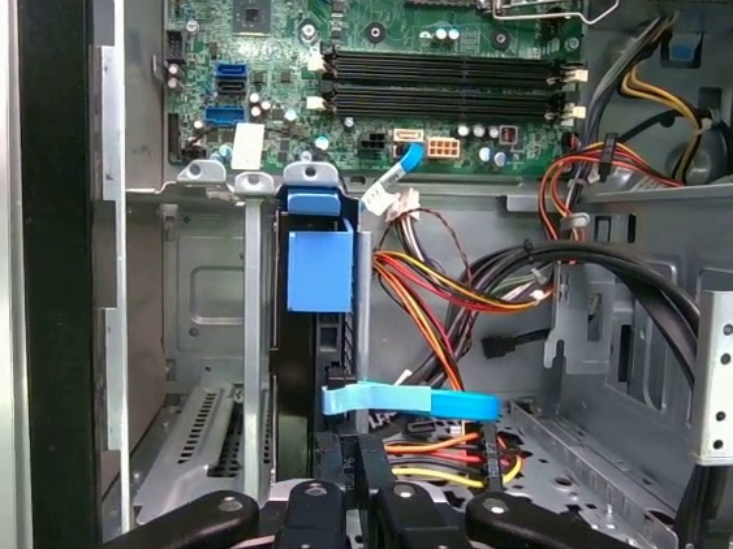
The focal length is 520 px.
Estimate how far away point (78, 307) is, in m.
0.147
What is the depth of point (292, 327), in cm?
17.1
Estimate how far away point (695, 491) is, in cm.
19.6
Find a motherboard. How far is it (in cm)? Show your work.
Position in the image: (358, 47)
Endpoints: (165, 58), (578, 58)
Apparent size = 578 - 165 = 413 px
Real size: about 24.2 cm
Depth = focal length * real size / apparent size = 520 * 24.2 / 413 = 30.5 cm
